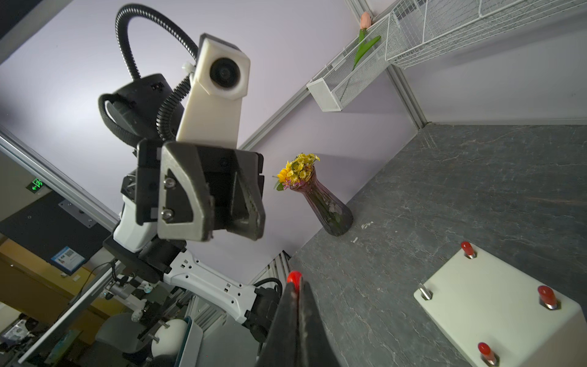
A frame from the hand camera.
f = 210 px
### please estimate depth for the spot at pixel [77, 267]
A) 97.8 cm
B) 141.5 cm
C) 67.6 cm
C

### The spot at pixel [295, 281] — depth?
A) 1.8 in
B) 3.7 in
B

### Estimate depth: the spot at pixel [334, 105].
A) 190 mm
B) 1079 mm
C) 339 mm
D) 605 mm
D

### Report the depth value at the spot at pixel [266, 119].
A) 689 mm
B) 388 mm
A

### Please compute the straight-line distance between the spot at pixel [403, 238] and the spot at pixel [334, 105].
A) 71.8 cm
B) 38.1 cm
B

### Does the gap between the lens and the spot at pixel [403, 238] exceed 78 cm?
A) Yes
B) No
B

